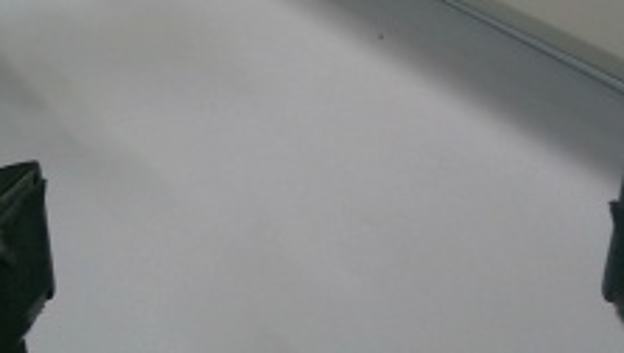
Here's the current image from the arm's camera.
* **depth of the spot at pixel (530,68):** 0.273 m.
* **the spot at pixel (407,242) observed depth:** 0.220 m.
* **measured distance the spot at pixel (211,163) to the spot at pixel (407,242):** 0.085 m.
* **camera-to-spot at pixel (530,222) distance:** 0.223 m.
